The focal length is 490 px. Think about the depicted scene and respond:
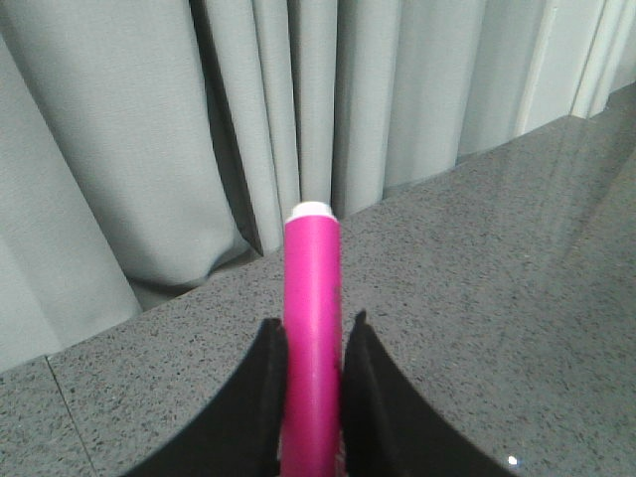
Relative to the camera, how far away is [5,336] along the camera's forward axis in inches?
11.59

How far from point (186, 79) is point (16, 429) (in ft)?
0.750

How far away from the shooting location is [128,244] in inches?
14.35

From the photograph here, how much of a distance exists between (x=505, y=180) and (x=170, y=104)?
14.01 inches

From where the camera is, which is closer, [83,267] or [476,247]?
[83,267]

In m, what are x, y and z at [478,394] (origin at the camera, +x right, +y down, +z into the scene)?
(0.097, 0.106, 0.298)

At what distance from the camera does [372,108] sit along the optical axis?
43.3cm

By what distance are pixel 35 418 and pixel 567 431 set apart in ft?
0.986

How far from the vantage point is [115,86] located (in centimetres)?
30.5

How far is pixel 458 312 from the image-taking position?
1.163 ft

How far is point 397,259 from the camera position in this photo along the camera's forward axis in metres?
0.404

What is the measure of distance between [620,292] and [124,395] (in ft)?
1.172

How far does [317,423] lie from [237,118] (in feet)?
0.942

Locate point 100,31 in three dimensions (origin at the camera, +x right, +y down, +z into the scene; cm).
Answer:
(-12.6, -10.8, 28.7)

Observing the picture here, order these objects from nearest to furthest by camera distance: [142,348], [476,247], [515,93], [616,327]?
1. [142,348]
2. [616,327]
3. [476,247]
4. [515,93]

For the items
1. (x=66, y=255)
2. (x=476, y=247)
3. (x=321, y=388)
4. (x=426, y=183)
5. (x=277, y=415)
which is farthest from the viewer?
(x=426, y=183)

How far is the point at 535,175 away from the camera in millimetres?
532

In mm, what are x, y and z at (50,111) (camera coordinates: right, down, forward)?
(-155, -62, 286)

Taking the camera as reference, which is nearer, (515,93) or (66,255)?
(66,255)

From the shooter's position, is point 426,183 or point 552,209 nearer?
point 552,209

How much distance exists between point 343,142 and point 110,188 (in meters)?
0.212

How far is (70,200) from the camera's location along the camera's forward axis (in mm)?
287

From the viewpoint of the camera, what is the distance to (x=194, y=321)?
13.52 inches
